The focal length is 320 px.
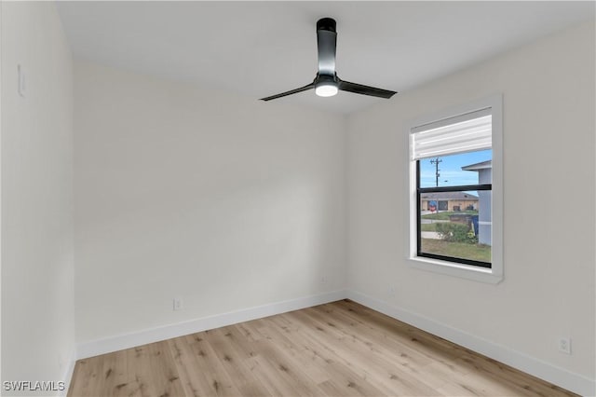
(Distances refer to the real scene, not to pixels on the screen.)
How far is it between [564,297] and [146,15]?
356 cm

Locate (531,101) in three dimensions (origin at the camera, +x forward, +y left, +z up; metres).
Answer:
(2.50, -1.85, 0.77)

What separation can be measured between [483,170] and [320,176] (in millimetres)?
1921

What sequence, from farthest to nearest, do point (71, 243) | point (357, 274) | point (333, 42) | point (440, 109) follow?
1. point (357, 274)
2. point (440, 109)
3. point (71, 243)
4. point (333, 42)

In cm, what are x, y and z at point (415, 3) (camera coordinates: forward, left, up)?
(199, -74, 123)

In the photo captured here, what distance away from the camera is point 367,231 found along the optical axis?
413cm

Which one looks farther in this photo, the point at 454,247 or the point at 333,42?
the point at 454,247

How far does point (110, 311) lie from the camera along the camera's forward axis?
2871 millimetres

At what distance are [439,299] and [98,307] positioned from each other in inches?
128

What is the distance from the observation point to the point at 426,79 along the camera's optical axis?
10.4 ft

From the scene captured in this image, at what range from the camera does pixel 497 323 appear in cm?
271

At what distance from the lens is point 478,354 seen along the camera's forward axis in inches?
110

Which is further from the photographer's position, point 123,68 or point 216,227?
point 216,227

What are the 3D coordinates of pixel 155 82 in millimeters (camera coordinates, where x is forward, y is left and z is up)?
(3109, 1400, 1143)

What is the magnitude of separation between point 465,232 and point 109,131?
140 inches

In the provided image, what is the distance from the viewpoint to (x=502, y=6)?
2.01 metres

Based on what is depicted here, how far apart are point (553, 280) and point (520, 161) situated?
947mm

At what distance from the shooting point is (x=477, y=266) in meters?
2.96

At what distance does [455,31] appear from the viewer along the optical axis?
230 cm

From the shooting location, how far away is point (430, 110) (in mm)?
3299

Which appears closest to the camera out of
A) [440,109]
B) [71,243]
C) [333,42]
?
[333,42]

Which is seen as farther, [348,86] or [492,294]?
[492,294]

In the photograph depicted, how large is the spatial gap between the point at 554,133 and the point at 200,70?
298cm
